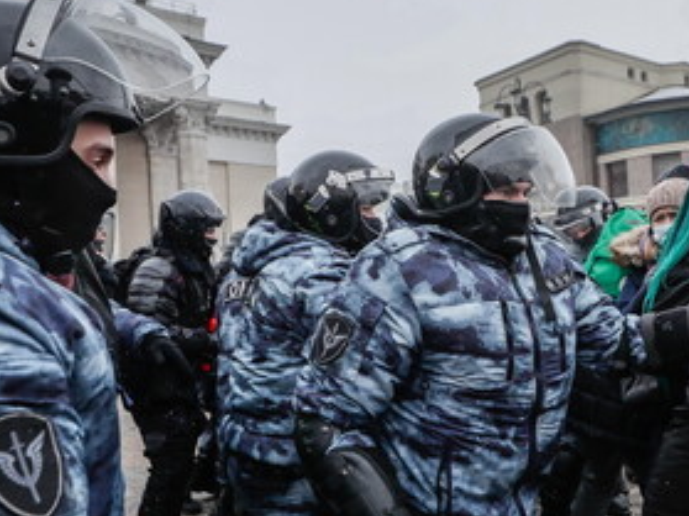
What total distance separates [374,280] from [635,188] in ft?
126

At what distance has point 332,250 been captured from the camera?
372 centimetres

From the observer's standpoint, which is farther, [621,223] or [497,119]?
[621,223]

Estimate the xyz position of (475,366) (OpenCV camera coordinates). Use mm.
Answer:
(411, 339, 2251)

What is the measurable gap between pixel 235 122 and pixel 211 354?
34.9m

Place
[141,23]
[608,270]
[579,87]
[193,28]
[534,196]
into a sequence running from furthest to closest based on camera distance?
[579,87], [193,28], [608,270], [534,196], [141,23]

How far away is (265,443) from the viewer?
3433 millimetres

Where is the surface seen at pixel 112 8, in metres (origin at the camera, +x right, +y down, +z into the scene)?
(-0.59, -0.65, 2.06)

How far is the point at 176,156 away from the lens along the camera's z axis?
3304 cm

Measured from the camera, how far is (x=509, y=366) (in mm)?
2262

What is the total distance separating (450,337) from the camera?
2.27 m

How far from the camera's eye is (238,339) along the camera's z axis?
147 inches

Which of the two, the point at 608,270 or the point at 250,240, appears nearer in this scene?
the point at 250,240

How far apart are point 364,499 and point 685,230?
6.08ft

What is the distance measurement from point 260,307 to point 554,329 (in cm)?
165

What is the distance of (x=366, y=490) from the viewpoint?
2.13 m

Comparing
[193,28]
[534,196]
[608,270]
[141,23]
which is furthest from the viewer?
[193,28]

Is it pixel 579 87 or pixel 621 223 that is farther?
pixel 579 87

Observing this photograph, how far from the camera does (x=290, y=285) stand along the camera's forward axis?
11.7 ft

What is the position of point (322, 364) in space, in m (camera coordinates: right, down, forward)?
(-0.06, 0.34, 2.38)

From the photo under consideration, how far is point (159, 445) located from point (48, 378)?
11.8ft

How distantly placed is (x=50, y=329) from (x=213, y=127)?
37603mm

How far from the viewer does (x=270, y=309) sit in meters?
3.59
